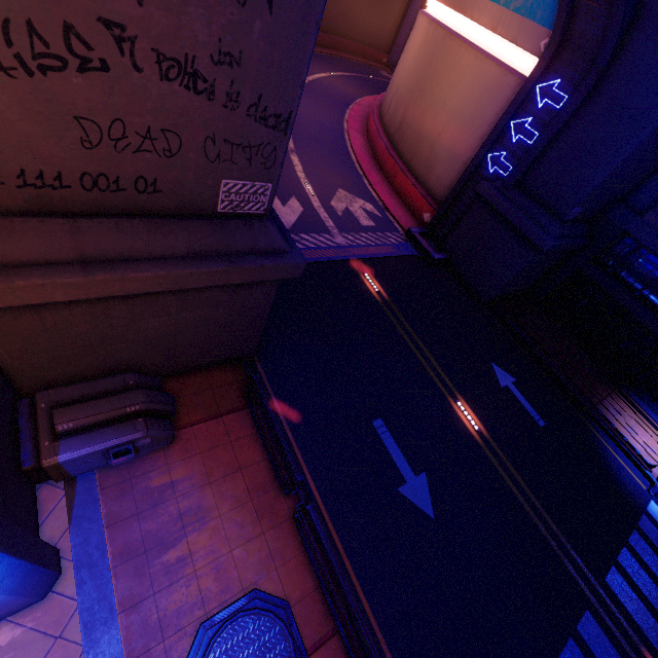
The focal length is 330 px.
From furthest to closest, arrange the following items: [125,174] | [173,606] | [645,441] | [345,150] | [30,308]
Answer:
[345,150], [645,441], [173,606], [30,308], [125,174]

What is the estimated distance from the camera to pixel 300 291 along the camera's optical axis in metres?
12.4

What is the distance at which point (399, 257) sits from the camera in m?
16.5

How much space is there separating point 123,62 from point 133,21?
16.2 inches

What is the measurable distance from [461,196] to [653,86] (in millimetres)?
7357

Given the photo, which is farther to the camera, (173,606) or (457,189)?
(457,189)

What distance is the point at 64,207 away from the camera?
4.57m

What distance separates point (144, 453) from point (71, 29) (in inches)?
277

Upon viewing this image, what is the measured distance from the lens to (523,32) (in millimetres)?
13719

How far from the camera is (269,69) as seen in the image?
4.43 meters

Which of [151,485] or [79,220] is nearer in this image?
[79,220]

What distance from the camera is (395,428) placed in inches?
398

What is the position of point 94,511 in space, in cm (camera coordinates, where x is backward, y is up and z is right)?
(-625, -346, -446)

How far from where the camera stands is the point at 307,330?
11.3 meters

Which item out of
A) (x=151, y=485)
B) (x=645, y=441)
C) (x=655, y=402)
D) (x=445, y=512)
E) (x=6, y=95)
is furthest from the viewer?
(x=655, y=402)

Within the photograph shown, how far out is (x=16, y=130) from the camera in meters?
3.73

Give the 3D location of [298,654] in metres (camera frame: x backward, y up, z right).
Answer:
(-5.99, -5.93, -0.55)

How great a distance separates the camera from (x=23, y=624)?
202 inches

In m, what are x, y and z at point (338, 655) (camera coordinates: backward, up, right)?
(-6.25, -6.21, 0.19)

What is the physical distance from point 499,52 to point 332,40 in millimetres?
35341

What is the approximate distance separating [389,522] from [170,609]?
4986 mm

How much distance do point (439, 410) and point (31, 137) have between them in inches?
452

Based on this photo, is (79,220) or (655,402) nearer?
(79,220)
